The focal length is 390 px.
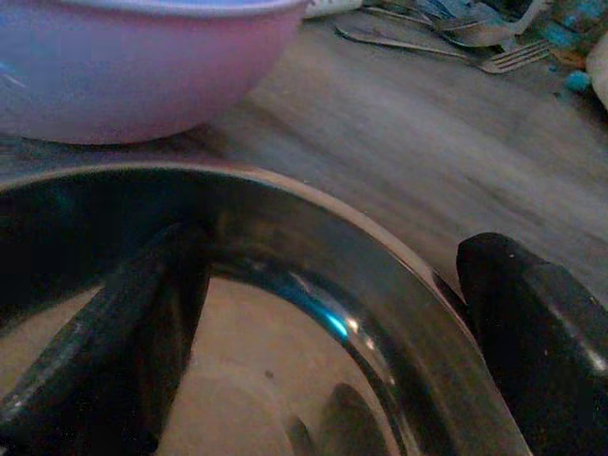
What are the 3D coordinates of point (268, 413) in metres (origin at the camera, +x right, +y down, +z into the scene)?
(-0.009, 0.047, 0.093)

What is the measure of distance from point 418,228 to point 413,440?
0.079 m

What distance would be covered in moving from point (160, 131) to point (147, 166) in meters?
0.017

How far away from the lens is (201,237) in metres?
0.092

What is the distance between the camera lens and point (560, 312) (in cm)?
6.1

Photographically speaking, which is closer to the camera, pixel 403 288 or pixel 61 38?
pixel 61 38

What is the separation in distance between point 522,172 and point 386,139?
0.083 metres

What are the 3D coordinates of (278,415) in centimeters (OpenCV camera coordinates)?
(-0.6, 4.8, 9.4)

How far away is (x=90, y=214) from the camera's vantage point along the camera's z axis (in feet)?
0.294

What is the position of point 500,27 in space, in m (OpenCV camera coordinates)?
(0.170, -0.168, 0.330)

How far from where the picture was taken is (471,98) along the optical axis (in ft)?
0.819

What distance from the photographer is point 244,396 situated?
9.4cm

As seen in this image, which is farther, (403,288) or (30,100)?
(403,288)

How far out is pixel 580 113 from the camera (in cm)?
29.2

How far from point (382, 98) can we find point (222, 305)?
0.502 feet

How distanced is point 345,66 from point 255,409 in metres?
0.189

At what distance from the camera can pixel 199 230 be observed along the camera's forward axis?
9.3cm

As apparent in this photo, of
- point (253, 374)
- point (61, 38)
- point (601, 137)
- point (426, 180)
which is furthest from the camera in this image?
point (601, 137)

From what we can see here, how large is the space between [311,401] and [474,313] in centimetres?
4.6

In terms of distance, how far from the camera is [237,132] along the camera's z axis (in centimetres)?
15.4

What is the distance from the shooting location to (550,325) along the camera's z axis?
0.062m

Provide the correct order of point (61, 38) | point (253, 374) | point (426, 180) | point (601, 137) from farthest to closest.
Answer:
point (601, 137)
point (426, 180)
point (253, 374)
point (61, 38)
